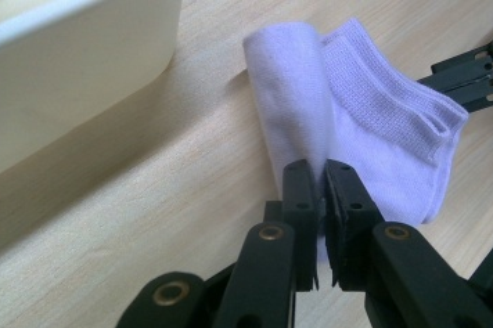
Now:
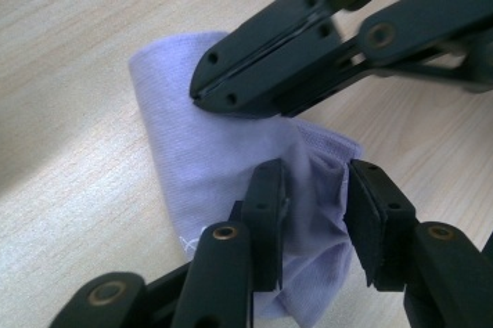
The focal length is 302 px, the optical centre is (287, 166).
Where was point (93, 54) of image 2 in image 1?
[253, 25]
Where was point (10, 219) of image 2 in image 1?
[197, 145]
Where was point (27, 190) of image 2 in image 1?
[208, 125]
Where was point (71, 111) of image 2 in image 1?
[237, 69]
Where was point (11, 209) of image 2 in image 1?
[198, 138]
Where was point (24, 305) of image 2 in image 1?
[205, 208]
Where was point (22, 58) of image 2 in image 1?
[208, 24]
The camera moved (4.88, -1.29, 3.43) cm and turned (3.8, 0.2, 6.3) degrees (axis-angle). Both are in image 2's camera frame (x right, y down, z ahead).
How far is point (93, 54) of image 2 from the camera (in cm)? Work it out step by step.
Match in image 1: (253, 25)
Lens distortion: small
Corrected for the turn = (253, 25) rotated by (-3.8, -0.2, -6.3) degrees = (239, 53)
Disparity in x = 239 - 93 = 146 px
Pixels from centre = 239 - 287 = -48 px
Depth = (focal length · move right - pixels from centre · move ahead) / disparity = (302 · 4.88 - (-48) · 3.43) / 146 = (1473.76 - (-164.64)) / 146 = 1638.4 / 146 = 11.2 cm
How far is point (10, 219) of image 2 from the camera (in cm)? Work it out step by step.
Match in image 1: (197, 145)
Lens distortion: small
Corrected for the turn = (197, 145) rotated by (-3.8, -0.2, -6.3) degrees = (195, 175)
Disparity in x = 195 - 10 = 185 px
Pixels from centre = 195 - 287 = -92 px
Depth = (focal length · move right - pixels from centre · move ahead) / disparity = (302 · 4.88 - (-92) · 3.43) / 185 = (1473.76 - (-315.56)) / 185 = 1789.32 / 185 = 9.7 cm
